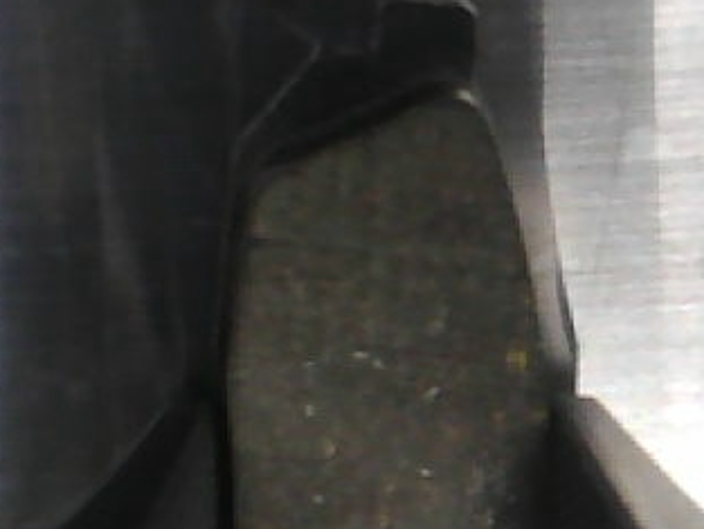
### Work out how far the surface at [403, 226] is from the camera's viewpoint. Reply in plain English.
From the viewpoint of this photo, the surface at [403, 226] is 4.3 inches away.

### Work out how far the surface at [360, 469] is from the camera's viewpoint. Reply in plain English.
From the viewpoint of this photo, the surface at [360, 469] is 4.4 inches away.

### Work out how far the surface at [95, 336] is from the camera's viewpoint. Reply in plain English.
From the viewpoint of this photo, the surface at [95, 336] is 5.3 inches away.

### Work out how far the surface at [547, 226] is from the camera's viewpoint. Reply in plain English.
From the viewpoint of this photo, the surface at [547, 226] is 5.2 inches away.

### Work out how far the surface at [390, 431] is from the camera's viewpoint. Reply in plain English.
From the viewpoint of this photo, the surface at [390, 431] is 4.4 inches away.

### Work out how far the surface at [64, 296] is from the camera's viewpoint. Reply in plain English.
From the viewpoint of this photo, the surface at [64, 296] is 5.3 inches away.

